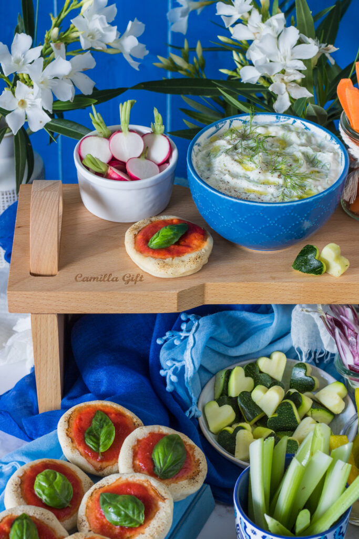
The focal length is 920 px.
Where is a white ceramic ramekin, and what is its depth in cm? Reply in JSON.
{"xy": [125, 192], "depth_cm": 83.4}
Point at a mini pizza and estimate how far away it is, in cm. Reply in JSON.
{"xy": [162, 460], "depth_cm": 74.7}
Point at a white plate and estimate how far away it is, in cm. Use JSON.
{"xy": [285, 380], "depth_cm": 92.1}
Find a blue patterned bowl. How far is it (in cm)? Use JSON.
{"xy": [264, 215], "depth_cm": 78.1}
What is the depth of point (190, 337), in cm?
88.6
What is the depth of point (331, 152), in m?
0.825
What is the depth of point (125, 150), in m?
0.853
